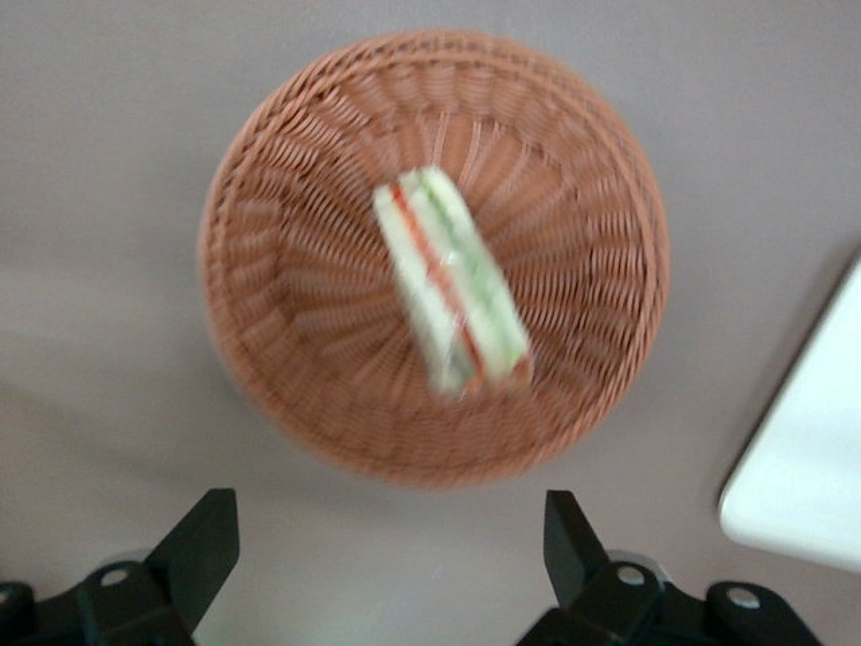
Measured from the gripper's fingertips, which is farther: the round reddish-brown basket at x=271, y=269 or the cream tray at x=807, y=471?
the cream tray
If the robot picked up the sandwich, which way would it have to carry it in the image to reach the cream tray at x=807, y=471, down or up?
down
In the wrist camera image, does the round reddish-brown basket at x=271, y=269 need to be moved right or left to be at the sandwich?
right
